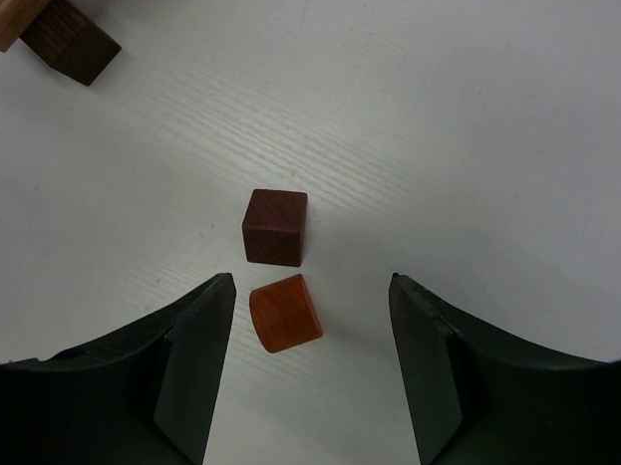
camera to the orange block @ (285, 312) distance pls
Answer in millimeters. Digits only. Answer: 199
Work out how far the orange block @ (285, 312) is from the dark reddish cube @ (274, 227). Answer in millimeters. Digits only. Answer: 43
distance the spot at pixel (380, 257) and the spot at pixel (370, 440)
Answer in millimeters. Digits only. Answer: 100
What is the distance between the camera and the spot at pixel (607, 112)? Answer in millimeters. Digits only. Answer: 200
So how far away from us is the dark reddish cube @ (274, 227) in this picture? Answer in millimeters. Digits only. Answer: 193
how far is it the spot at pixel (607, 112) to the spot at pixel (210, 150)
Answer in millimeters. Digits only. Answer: 209
